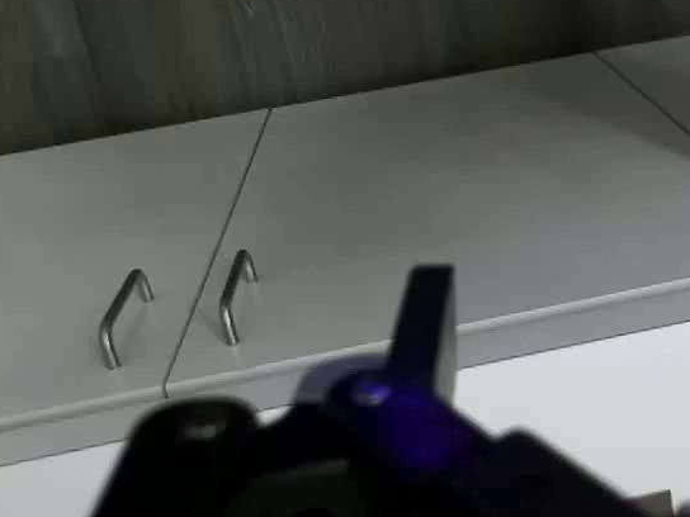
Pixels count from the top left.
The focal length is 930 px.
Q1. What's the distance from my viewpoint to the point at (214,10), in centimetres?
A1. Approx. 136.6cm

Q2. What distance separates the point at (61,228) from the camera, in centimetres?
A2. Approx. 100.8cm

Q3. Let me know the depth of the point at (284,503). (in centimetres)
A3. Approx. 11.7cm

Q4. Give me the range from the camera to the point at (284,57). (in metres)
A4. Approx. 1.384m

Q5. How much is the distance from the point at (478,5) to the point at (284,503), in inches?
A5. Approx. 51.2in

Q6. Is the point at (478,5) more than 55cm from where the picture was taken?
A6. Yes

